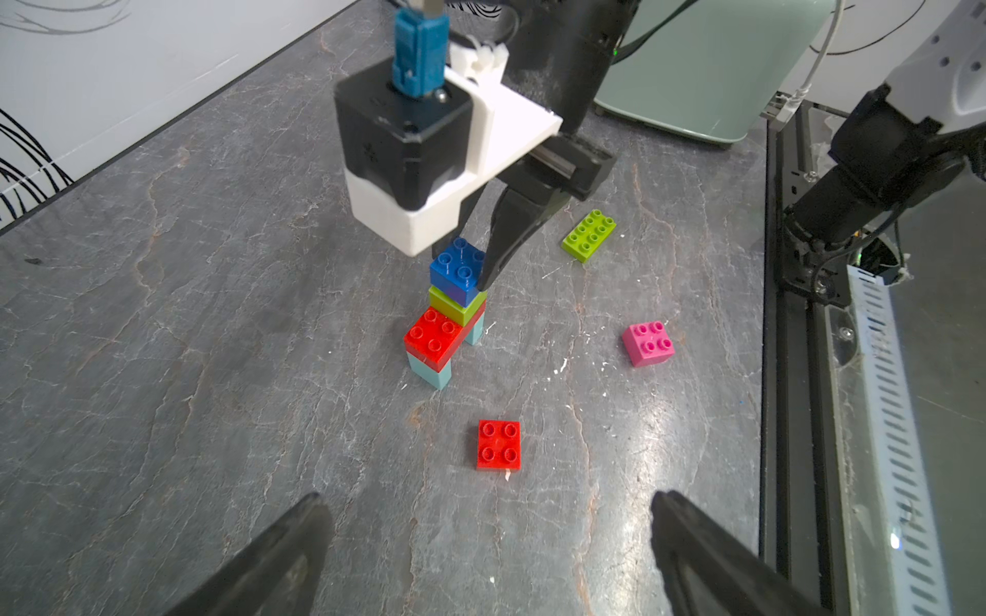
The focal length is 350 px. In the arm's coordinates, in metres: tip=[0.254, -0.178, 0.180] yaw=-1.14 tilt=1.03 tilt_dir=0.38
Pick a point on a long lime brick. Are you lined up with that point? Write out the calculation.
Long lime brick: at (597, 225)
Going straight down, the gripper lands at: (471, 525)
Offset right in the image ≈ 0.133 m
Offset up in the image ≈ 0.269 m
Image right, in the arm's axes = (cos(yaw), sin(yaw)) = (cos(-1.14), sin(-1.14)) = (0.418, -0.909)
Image up, in the arm's axes = (-sin(yaw), cos(yaw)) = (0.909, 0.418)
Move = offset right × image right + offset up × image up = 0.133 × (0.418, -0.909) + 0.269 × (0.909, 0.418) = (0.300, -0.008) m
New position = tip + move = (0.254, -0.178) + (0.300, -0.008) = (0.554, -0.186) m
Distance to move = √(0.300² + (-0.008)²) = 0.300 m
Lined up (within 0.02 m)? 0.300 ≥ 0.02, so no
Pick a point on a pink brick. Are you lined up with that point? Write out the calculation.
Pink brick: at (648, 345)
Going straight down, the gripper lands at: (471, 525)
Offset right in the image ≈ 0.152 m
Offset up in the image ≈ 0.128 m
Image right, in the arm's axes = (cos(yaw), sin(yaw)) = (cos(-1.14), sin(-1.14)) = (0.418, -0.909)
Image up, in the arm's axes = (-sin(yaw), cos(yaw)) = (0.909, 0.418)
Move = offset right × image right + offset up × image up = 0.152 × (0.418, -0.909) + 0.128 × (0.909, 0.418) = (0.180, -0.085) m
New position = tip + move = (0.254, -0.178) + (0.180, -0.085) = (0.434, -0.263) m
Distance to move = √(0.180² + (-0.085)²) = 0.199 m
Lined up (within 0.02 m)? 0.199 ≥ 0.02, so no
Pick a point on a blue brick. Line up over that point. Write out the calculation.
Blue brick: at (457, 268)
Going straight down, the gripper lands at: (471, 525)
Offset right in the image ≈ -0.015 m
Offset up in the image ≈ 0.135 m
Image right, in the arm's axes = (cos(yaw), sin(yaw)) = (cos(-1.14), sin(-1.14)) = (0.418, -0.909)
Image up, in the arm's axes = (-sin(yaw), cos(yaw)) = (0.909, 0.418)
Move = offset right × image right + offset up × image up = -0.015 × (0.418, -0.909) + 0.135 × (0.909, 0.418) = (0.116, 0.070) m
New position = tip + move = (0.254, -0.178) + (0.116, 0.070) = (0.370, -0.108) m
Distance to move = √(0.116² + 0.070²) = 0.135 m
Already lined up (within 0.02 m)? 0.135 ≥ 0.02, so no
